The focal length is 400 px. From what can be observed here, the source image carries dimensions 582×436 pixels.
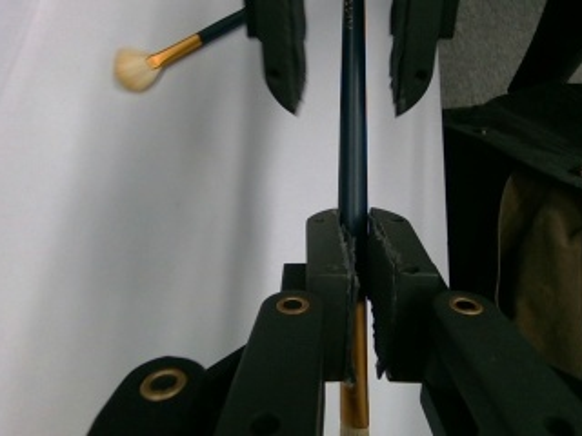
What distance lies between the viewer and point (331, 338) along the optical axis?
7.8 centimetres

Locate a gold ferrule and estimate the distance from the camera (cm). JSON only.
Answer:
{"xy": [355, 402], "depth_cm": 8.9}

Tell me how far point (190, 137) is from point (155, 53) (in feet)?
0.19

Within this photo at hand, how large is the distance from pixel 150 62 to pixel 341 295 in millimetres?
223

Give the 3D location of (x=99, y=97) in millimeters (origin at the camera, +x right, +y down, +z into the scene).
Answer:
(-115, -73, 245)

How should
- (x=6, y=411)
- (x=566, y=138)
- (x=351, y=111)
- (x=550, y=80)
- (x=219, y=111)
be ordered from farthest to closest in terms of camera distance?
(x=550, y=80) → (x=566, y=138) → (x=219, y=111) → (x=6, y=411) → (x=351, y=111)

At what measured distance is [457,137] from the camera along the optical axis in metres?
0.37

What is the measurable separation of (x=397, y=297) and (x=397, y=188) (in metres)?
0.16

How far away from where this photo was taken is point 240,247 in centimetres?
21.7

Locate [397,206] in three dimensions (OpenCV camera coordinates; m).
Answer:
(0.062, -0.007, 0.224)

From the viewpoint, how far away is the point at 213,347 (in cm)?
20.2

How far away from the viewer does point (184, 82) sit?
24.8 centimetres

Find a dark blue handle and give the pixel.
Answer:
(353, 137)

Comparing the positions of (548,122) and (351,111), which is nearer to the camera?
(351,111)

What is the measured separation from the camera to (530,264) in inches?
10.79

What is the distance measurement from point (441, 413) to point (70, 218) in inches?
8.49

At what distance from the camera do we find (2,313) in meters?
0.21

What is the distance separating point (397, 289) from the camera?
0.07m

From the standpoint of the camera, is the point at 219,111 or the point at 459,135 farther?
the point at 459,135
